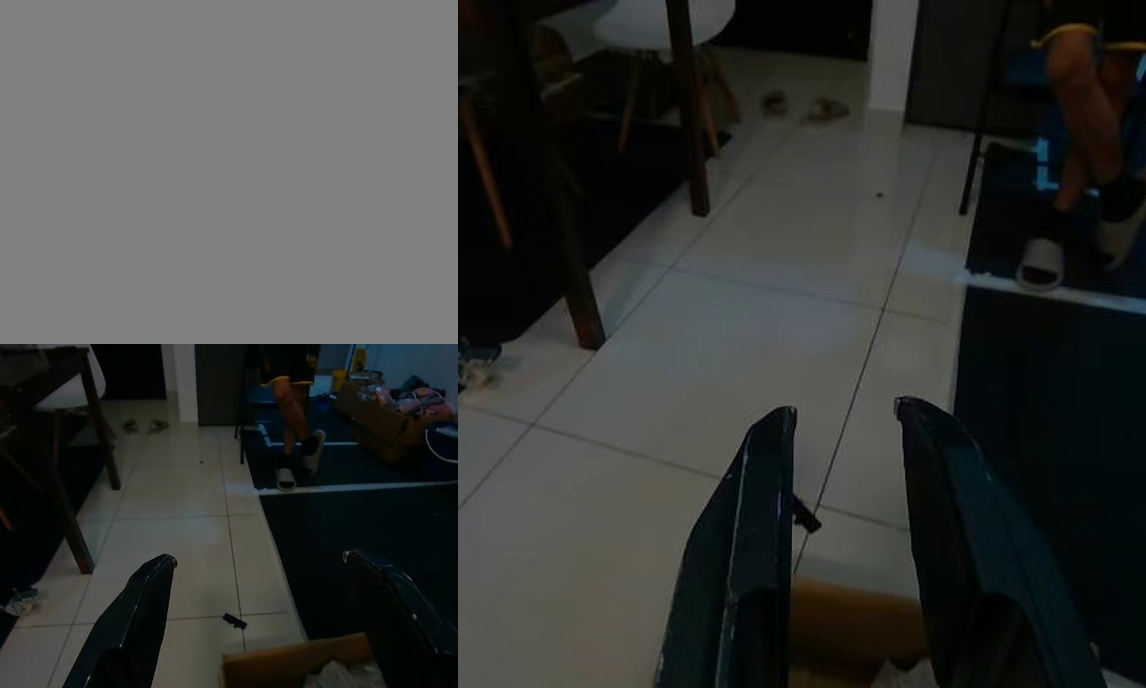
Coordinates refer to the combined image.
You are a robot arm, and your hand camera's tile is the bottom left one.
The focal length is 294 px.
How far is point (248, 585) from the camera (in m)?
1.01
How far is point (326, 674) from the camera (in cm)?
70.5
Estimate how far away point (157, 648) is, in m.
0.09
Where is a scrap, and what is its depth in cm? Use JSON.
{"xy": [234, 620], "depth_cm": 89.9}
